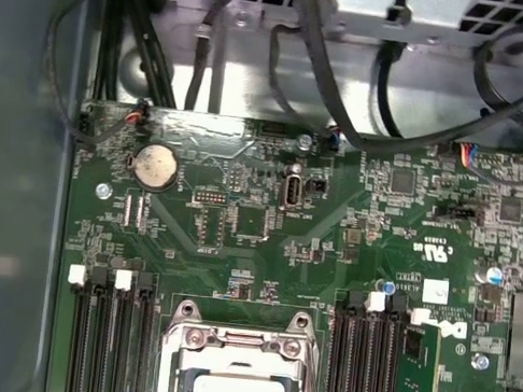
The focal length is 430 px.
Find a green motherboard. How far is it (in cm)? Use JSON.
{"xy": [266, 224], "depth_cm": 21.1}
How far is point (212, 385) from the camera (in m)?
0.199
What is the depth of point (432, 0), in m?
0.132
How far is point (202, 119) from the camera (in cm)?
21.1
